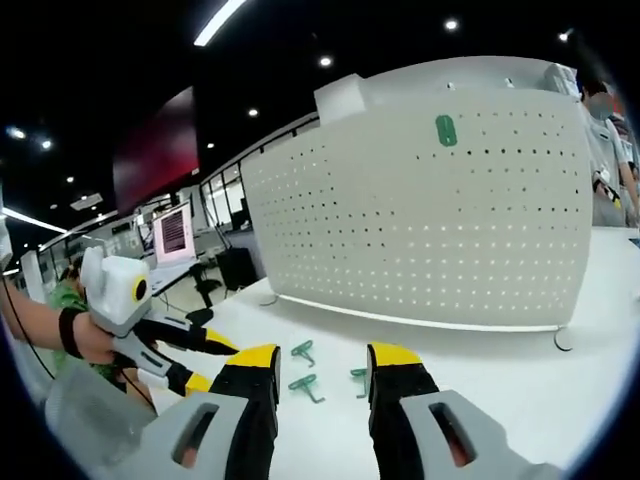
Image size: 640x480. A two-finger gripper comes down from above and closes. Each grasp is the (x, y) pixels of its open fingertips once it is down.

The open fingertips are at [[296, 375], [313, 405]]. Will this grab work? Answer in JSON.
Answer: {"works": true}

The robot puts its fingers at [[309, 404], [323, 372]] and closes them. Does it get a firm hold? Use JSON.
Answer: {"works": false, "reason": "slips"}

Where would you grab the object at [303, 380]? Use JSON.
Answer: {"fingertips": [[298, 398], [303, 374]]}

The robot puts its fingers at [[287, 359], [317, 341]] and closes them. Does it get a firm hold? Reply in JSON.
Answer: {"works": true}

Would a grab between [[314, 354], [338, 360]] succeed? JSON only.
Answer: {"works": false, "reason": "misses"}

